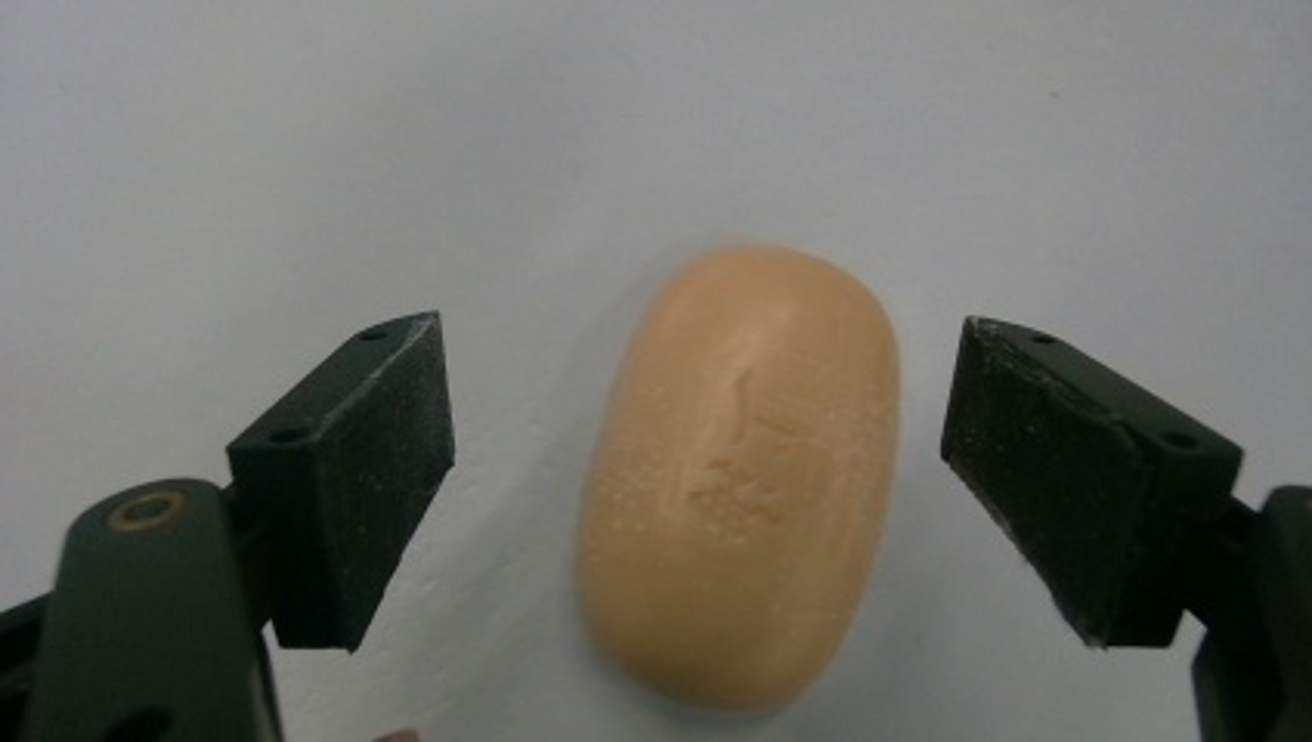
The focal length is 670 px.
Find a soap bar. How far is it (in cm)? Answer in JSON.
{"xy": [741, 477], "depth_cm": 12.4}
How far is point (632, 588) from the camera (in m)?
0.12
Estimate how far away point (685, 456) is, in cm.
12.6
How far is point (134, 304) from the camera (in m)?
0.16
